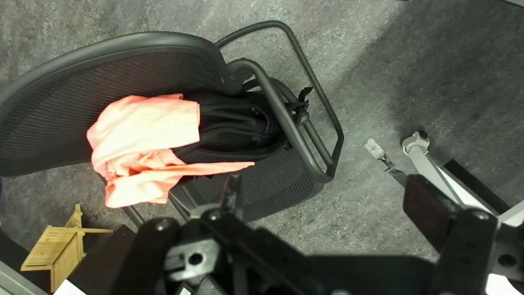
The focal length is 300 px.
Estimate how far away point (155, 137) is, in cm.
49.7
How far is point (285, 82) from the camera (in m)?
1.341
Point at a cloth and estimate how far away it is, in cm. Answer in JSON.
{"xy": [144, 125], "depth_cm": 50.1}
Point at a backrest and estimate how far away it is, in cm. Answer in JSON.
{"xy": [150, 64], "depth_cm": 45.0}
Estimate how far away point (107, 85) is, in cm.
48.1
